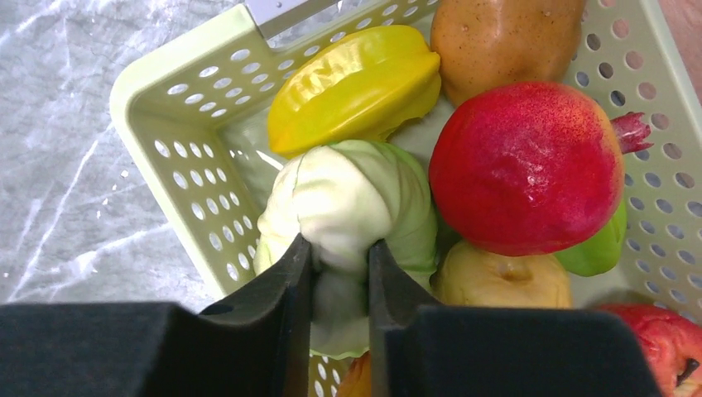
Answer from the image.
Operator: Which is farther away in this picture, the surface at (348, 28) or the surface at (165, 253)?
Robot: The surface at (165, 253).
Operator: Check if the surface at (507, 79) is closer to camera than the surface at (20, 192). Write 1 for yes and 0 for no.
Robot: 1
Operator: Looking at this photo, what's the depth of the surface at (50, 154)?
Robot: About 0.212 m.
Operator: Quick one: depth of the surface at (535, 29)?
Robot: About 0.155 m.
Operator: From this vantage point, how far off is the surface at (48, 131)?
Robot: About 0.211 m.
